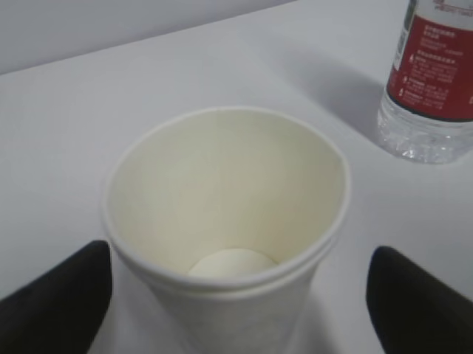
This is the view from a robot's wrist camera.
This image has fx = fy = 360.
1. From the camera's view, the space between the cup at column 256, row 226 and the bottle at column 426, row 110 lies on which side of the bottle at column 426, row 110, right or left?
[A] left
[B] right
[A]
2. Turning the photo upside down by flipping it top to bottom, on which side would the bottle at column 426, row 110 appear, left or right?
[A] right
[B] left
[A]
